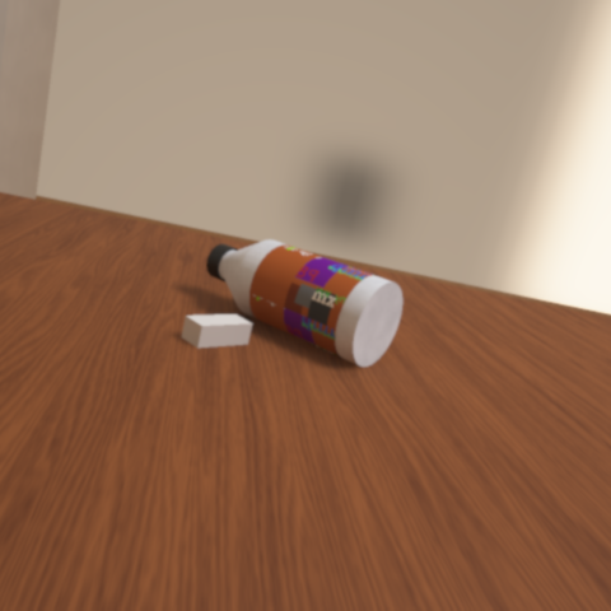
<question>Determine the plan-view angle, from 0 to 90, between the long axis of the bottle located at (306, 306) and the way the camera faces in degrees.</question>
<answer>57</answer>
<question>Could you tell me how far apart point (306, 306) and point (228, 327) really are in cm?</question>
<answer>5.9</answer>
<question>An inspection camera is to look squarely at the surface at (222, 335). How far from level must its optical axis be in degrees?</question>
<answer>0</answer>
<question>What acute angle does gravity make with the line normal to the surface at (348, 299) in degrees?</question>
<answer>60</answer>
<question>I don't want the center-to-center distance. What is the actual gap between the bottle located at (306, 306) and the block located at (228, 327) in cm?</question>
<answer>2.8</answer>
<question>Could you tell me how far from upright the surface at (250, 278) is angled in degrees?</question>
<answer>9</answer>
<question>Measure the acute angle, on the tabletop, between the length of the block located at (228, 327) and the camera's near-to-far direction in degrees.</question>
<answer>42</answer>
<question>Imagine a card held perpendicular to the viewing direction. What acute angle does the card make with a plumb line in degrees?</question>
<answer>14</answer>
